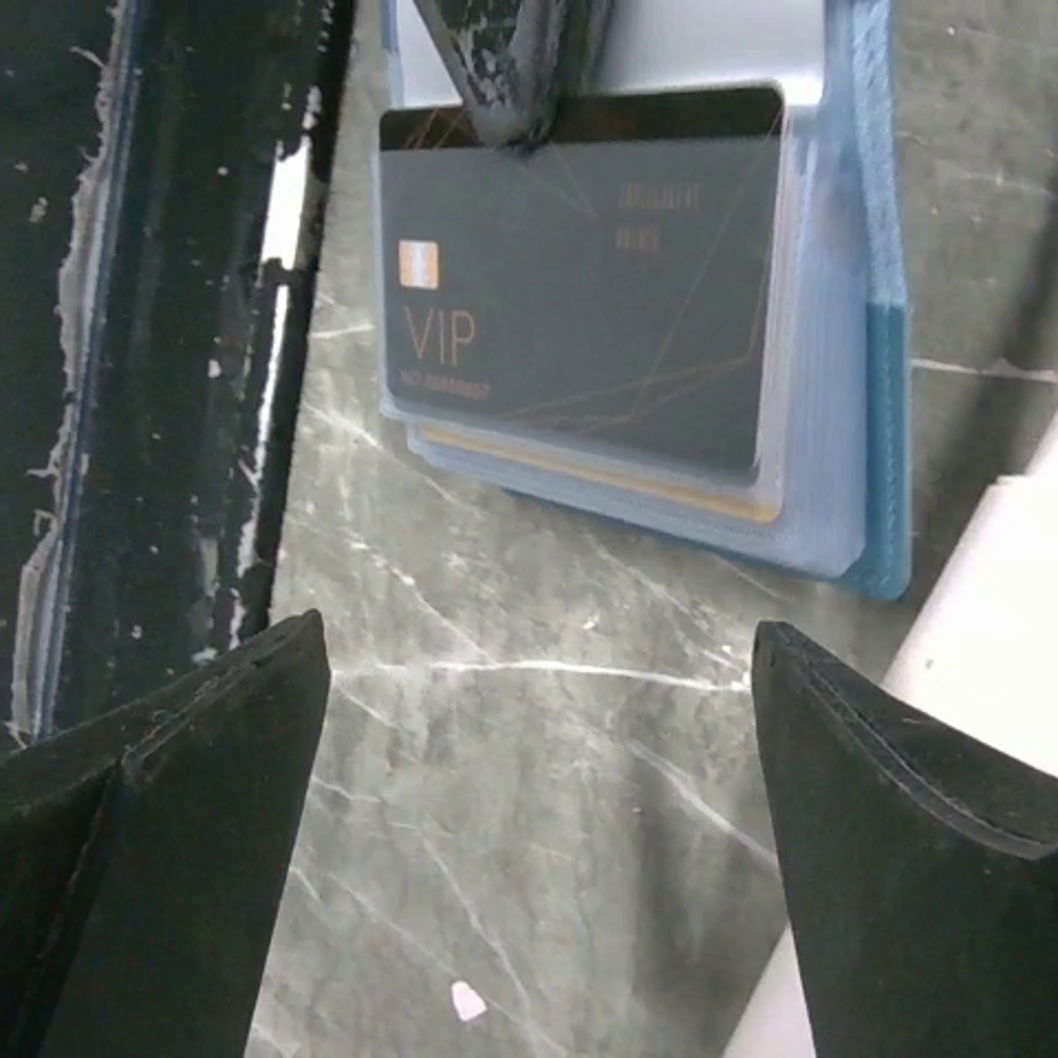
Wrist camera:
true width of the dark grey credit card: 54 mm
camera range to the dark grey credit card: 149 mm
